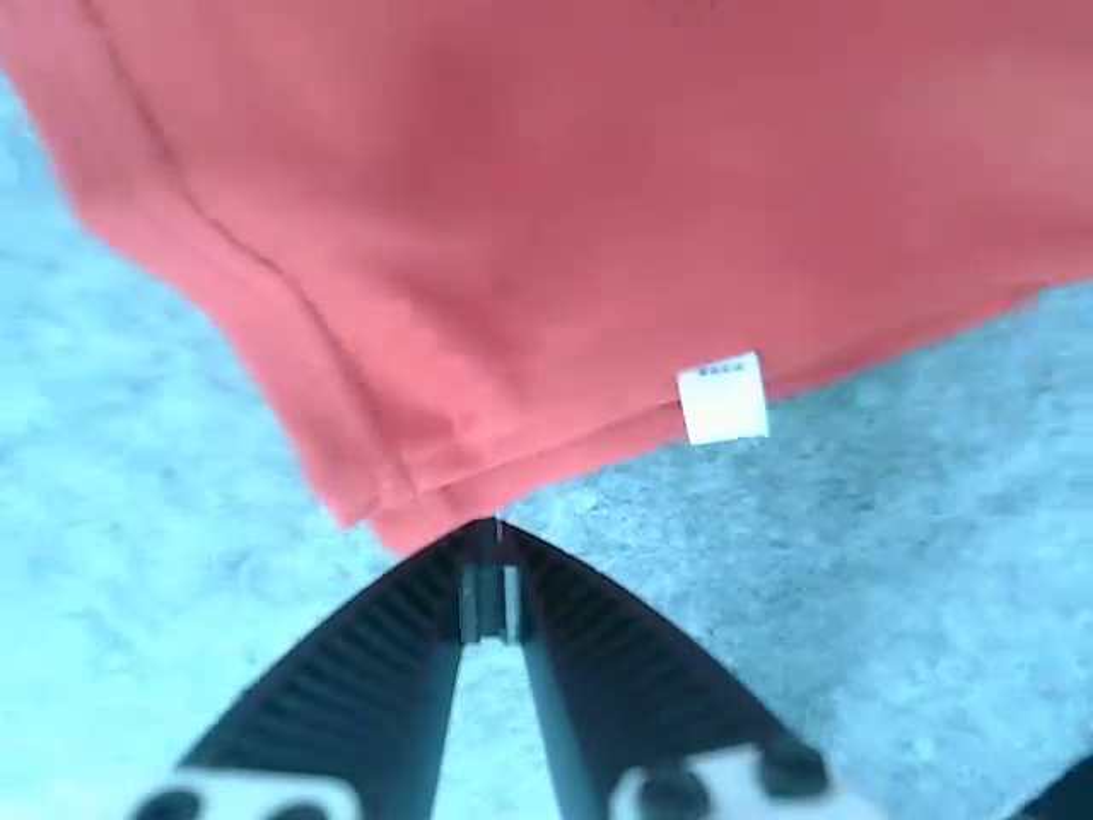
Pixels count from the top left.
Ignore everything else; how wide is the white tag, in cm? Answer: 1.7 cm
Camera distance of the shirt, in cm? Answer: 14.0 cm
